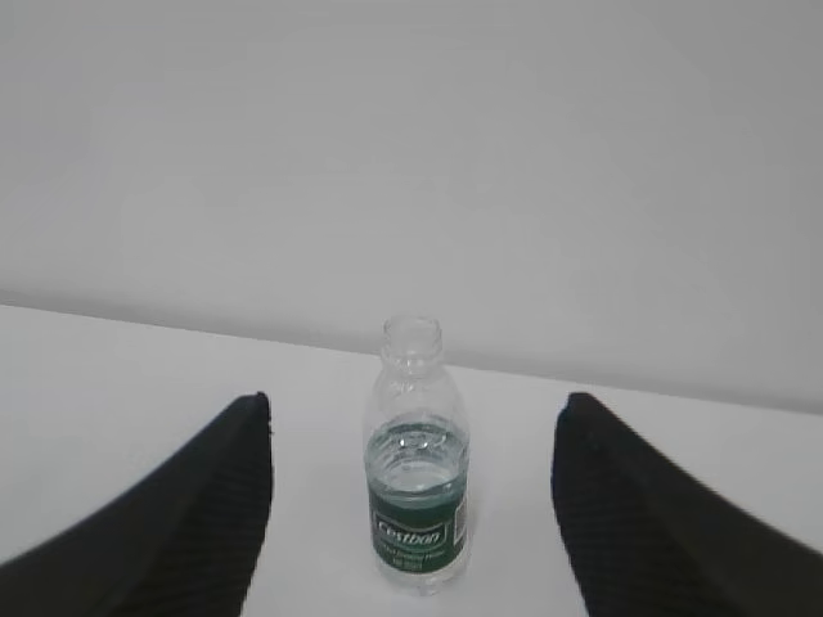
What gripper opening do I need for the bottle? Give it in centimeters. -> 5.7
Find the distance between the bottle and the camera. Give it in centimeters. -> 33.8
